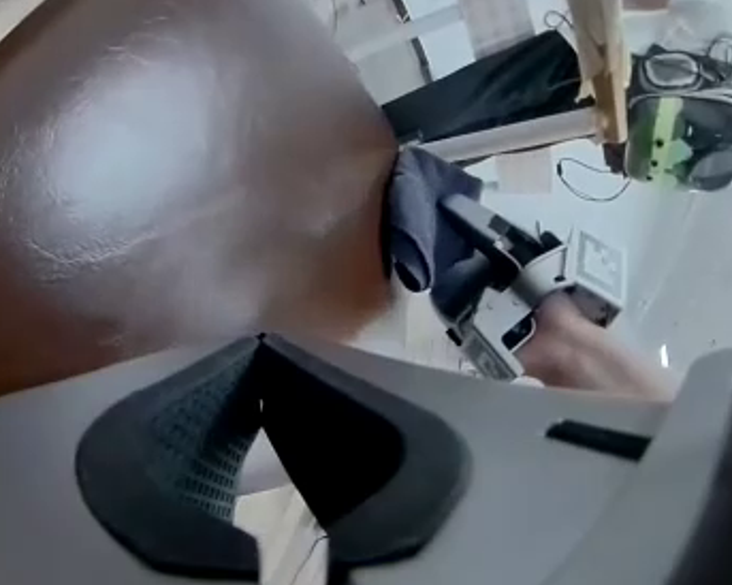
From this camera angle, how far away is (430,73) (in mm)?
2650

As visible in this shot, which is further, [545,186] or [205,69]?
[545,186]

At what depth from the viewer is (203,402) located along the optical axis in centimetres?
8.1

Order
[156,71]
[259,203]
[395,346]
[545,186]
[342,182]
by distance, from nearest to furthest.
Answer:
[156,71], [259,203], [342,182], [395,346], [545,186]

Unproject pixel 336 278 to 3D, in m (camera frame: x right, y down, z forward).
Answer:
(-0.021, -0.009, 0.234)

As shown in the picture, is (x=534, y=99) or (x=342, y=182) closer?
(x=342, y=182)

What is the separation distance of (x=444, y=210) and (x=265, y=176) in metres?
0.221

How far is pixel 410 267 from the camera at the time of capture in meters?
0.317

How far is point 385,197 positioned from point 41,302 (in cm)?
29.2

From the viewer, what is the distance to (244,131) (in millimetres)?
143

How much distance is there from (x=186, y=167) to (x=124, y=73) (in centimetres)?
4.8

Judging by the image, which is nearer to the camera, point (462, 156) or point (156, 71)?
point (156, 71)

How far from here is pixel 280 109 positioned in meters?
0.168

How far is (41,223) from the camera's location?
0.218ft

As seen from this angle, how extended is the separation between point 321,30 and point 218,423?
28.1 centimetres

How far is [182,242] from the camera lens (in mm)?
118

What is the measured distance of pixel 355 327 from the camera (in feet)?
0.870

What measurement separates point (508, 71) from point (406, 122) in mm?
387

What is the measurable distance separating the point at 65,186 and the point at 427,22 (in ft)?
4.144

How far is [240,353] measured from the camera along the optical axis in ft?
0.326

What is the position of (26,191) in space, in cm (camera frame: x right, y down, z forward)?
(-10.2, -2.4, 6.0)

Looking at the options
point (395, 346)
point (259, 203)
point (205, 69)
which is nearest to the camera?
point (205, 69)

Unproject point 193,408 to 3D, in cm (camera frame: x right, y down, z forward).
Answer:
(-4.1, 3.2, 7.7)
